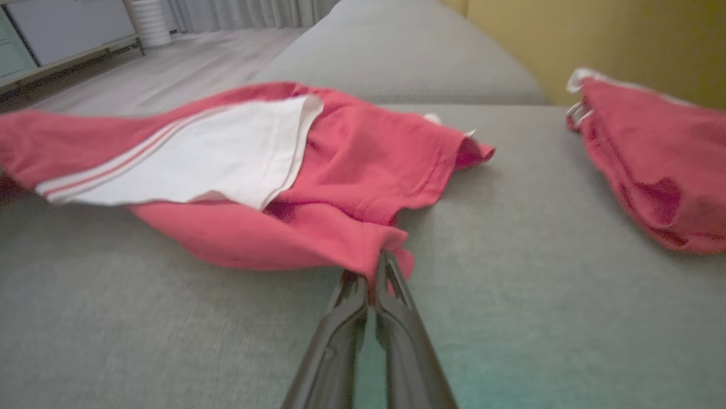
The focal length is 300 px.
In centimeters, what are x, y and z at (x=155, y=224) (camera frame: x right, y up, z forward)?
(-10.1, -1.0, 14.8)

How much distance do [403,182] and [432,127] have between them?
4.2 cm

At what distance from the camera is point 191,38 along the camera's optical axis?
306.7 cm

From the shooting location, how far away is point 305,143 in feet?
0.63

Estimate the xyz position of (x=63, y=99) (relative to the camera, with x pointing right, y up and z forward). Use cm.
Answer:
(-173.1, 61.2, 176.5)

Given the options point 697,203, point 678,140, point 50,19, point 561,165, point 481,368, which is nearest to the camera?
point 481,368

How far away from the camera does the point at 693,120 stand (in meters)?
0.19

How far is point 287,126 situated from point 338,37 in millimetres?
626

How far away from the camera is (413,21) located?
2.869 feet

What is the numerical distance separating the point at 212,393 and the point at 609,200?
242mm

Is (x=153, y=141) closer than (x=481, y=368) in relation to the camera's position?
No

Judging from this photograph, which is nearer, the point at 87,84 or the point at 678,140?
the point at 678,140

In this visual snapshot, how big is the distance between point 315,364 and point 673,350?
0.15m

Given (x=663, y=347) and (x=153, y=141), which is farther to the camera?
(x=153, y=141)

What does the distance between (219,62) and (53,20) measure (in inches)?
36.81

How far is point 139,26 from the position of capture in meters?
2.54

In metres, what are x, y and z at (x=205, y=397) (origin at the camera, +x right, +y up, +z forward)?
(-0.060, -0.073, 0.108)

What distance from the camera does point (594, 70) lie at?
1.509 feet

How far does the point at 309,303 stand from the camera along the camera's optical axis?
0.14 metres

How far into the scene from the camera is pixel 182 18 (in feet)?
10.91

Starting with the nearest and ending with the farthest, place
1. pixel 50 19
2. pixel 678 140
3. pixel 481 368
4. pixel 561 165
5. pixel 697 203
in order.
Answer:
pixel 481 368 → pixel 697 203 → pixel 678 140 → pixel 561 165 → pixel 50 19

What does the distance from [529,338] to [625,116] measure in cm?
17.1

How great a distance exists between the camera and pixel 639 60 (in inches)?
16.18
